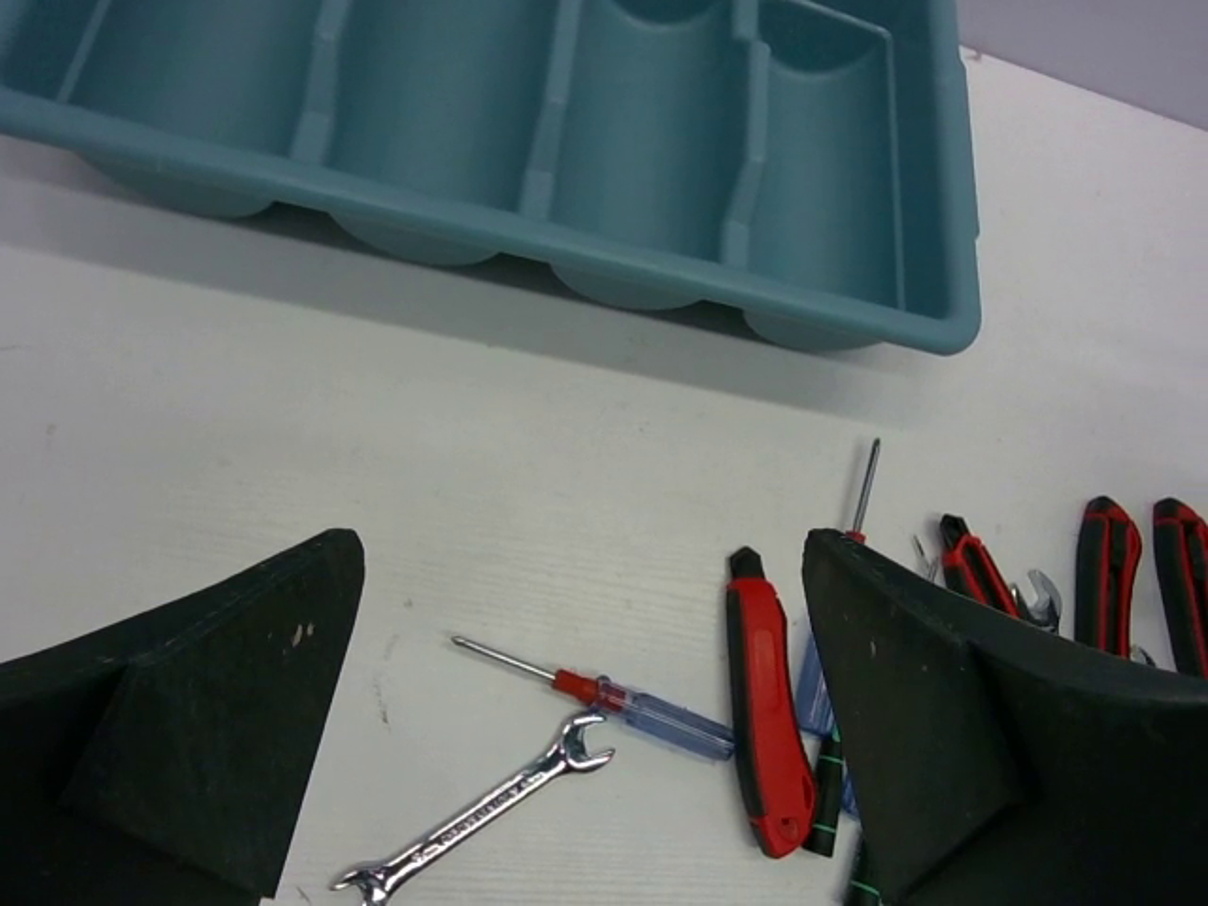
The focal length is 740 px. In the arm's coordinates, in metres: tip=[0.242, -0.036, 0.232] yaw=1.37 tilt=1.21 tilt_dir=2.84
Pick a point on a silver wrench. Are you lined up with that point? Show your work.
Silver wrench: at (374, 878)
Where the gripper would land if it went straight down: (475, 636)
Error right in the image ≈ -0.040 m
Error up in the image ≈ -0.109 m
Image right, in the arm's axes = (cos(yaw), sin(yaw)) = (cos(1.37), sin(1.37)) = (0.199, 0.980)
Image up, in the arm's axes = (-sin(yaw), cos(yaw)) = (-0.980, 0.199)
Move = error right × image right + error up × image up = -0.040 × (0.199, 0.980) + (-0.109) × (-0.980, 0.199) = (0.099, -0.061) m
New position = tip + move = (0.242, -0.036) + (0.099, -0.061) = (0.341, -0.097) m
Length of the move = √(0.099² + (-0.061)²) = 0.116 m
Lined up (within 0.02 m)? 0.116 ≥ 0.02, so no
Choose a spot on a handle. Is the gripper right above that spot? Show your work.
Handle: at (769, 755)
Where the gripper would land if it went straight down: (475, 636)
Error right in the image ≈ 0.153 m
Error up in the image ≈ -0.060 m
Image right, in the arm's axes = (cos(yaw), sin(yaw)) = (cos(1.37), sin(1.37)) = (0.199, 0.980)
Image up, in the arm's axes = (-sin(yaw), cos(yaw)) = (-0.980, 0.199)
Move = error right × image right + error up × image up = 0.153 × (0.199, 0.980) + (-0.060) × (-0.980, 0.199) = (0.089, 0.138) m
New position = tip + move = (0.242, -0.036) + (0.089, 0.138) = (0.331, 0.102) m
Length of the move = √(0.089² + 0.138²) = 0.164 m
Lined up (within 0.02 m)? 0.164 ≥ 0.02, so no
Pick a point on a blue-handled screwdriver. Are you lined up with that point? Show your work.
Blue-handled screwdriver: at (652, 716)
Where the gripper would land if it went straight down: (475, 636)
Error right in the image ≈ 0.091 m
Error up in the image ≈ -0.040 m
Image right, in the arm's axes = (cos(yaw), sin(yaw)) = (cos(1.37), sin(1.37)) = (0.199, 0.980)
Image up, in the arm's axes = (-sin(yaw), cos(yaw)) = (-0.980, 0.199)
Move = error right × image right + error up × image up = 0.091 × (0.199, 0.980) + (-0.040) × (-0.980, 0.199) = (0.057, 0.081) m
New position = tip + move = (0.242, -0.036) + (0.057, 0.081) = (0.299, 0.045) m
Length of the move = √(0.057² + 0.081²) = 0.099 m
Lined up (within 0.02 m)? 0.099 ≥ 0.02, so no
